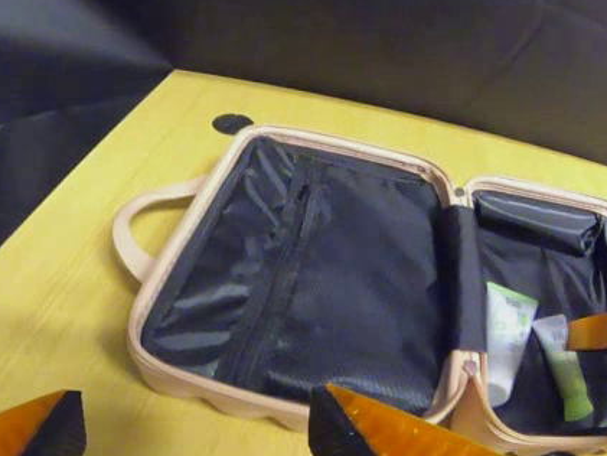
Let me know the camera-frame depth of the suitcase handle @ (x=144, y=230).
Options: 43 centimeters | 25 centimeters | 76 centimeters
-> 43 centimeters
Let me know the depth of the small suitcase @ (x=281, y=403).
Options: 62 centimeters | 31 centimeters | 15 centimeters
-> 31 centimeters
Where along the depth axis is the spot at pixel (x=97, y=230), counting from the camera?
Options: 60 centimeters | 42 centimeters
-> 42 centimeters
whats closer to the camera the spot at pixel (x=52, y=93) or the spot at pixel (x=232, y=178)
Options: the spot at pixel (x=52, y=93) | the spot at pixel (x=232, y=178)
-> the spot at pixel (x=232, y=178)
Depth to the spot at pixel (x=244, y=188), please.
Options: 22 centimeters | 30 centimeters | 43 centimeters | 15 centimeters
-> 43 centimeters
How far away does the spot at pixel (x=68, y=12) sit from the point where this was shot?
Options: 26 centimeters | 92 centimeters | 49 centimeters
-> 49 centimeters
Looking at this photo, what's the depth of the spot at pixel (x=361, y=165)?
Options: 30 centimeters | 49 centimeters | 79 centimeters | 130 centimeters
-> 49 centimeters
